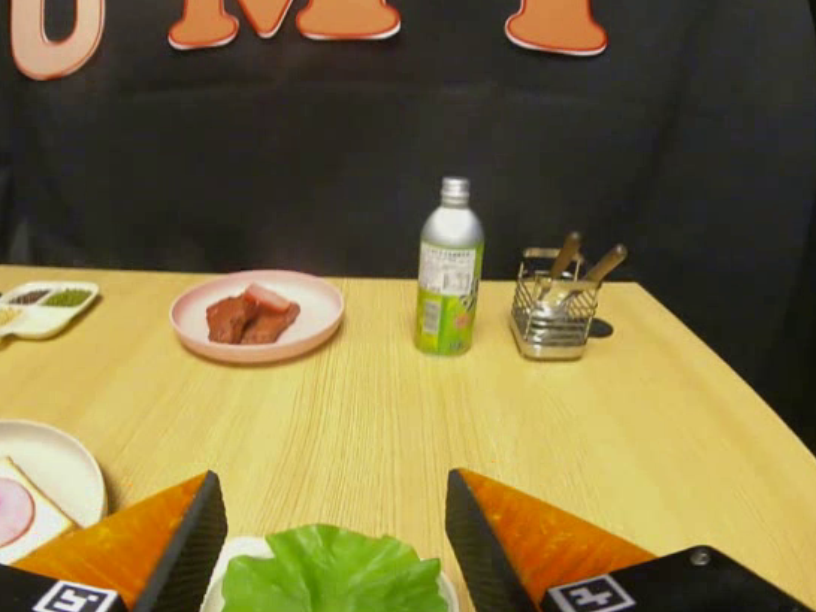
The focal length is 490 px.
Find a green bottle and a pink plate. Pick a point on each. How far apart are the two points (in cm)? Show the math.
Green bottle: at (453, 227), depth: about 42.9 cm
Pink plate: at (314, 294), depth: about 61.1 cm
Difference across the image: about 15.3 cm
Depth difference = 61.1 - 42.9 = 18.2 cm
Total distance = sqrt(difference across the image^2 + depth difference^2) = sqrt(15.3^2 + 18.2^2) = 23.8 cm
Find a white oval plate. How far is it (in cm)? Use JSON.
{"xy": [62, 466], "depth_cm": 29.2}
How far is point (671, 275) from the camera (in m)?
0.686
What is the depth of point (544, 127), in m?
0.640
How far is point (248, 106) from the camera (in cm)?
70.6
